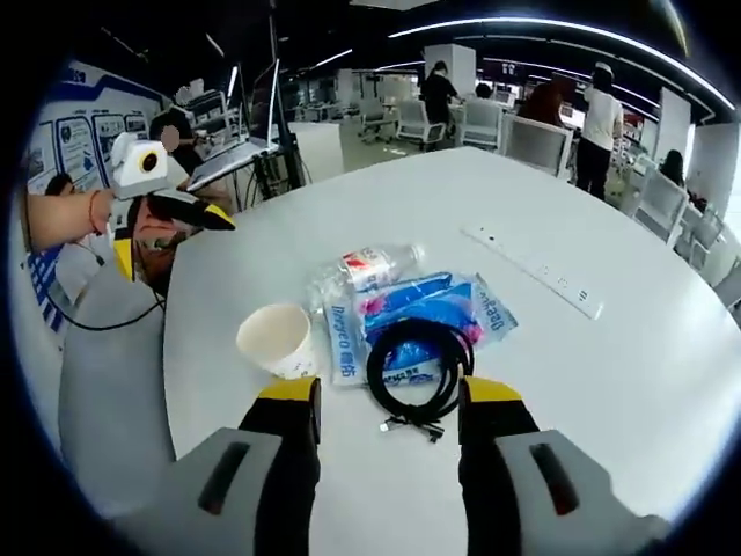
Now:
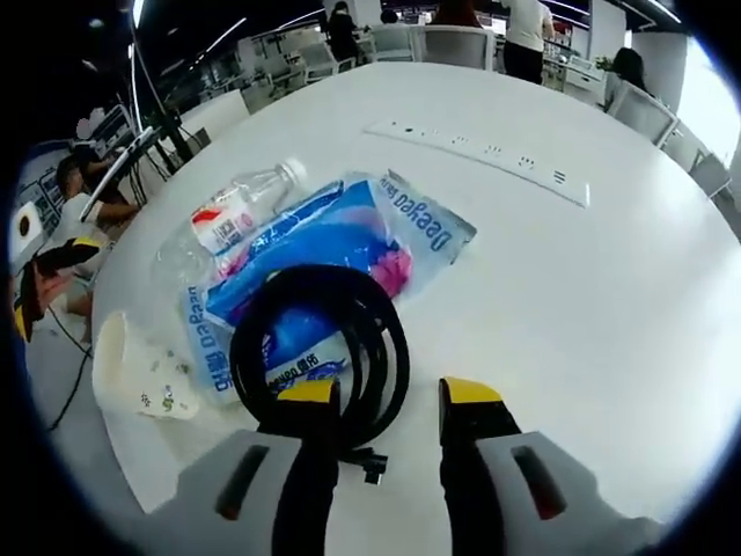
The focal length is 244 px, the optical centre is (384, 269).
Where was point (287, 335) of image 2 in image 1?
[403, 354]
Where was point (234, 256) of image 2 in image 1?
[372, 297]
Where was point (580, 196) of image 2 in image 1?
[593, 312]
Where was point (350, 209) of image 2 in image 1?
[456, 296]
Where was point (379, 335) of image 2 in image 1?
[456, 365]
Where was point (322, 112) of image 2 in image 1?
[427, 196]
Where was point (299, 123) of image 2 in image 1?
[408, 199]
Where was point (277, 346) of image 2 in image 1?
[395, 359]
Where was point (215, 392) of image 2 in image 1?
[341, 376]
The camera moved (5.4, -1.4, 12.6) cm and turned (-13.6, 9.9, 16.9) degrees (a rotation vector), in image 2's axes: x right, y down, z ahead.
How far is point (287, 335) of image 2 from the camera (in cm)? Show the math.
Same point in image 1: (403, 354)
Lens distortion: too large to triangulate
Depth: about 13.6 cm
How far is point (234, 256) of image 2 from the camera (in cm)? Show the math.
Same point in image 1: (372, 297)
Lens distortion: too large to triangulate
Depth: about 16.8 cm
